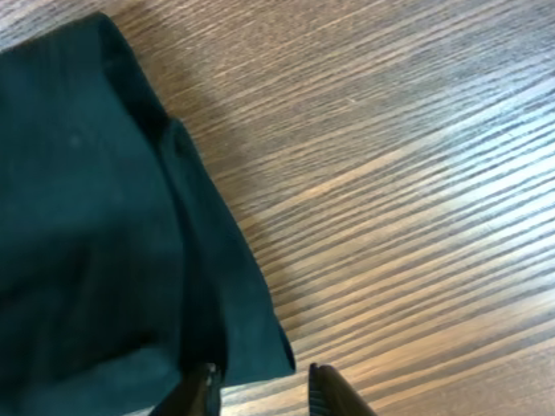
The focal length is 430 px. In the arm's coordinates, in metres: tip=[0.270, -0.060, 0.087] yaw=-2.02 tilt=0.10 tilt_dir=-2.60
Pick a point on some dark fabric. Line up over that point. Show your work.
Dark fabric: pixel (53, 280)
Going straight down, the gripper lands at: (246, 200)
Gap right in the image ≈ -0.086 m
Gap up in the image ≈ -0.034 m
Image right, in the arm's axes = (cos(yaw), sin(yaw)) = (cos(-2.02), sin(-2.02)) = (-0.434, -0.901)
Image up, in the arm's axes = (-sin(yaw), cos(yaw)) = (0.901, -0.434)
Move = gap right × image right + gap up × image up = -0.086 × (-0.434, -0.901) + (-0.034) × (0.901, -0.434) = (0.007, 0.092) m
New position = tip + move = (0.270, -0.060) + (0.007, 0.092) = (0.277, 0.032) m
Length of the move = √(0.007² + 0.092²) = 0.092 m
Lined up to begin with (within 0.02 m)? 0.092 ≥ 0.02, so no
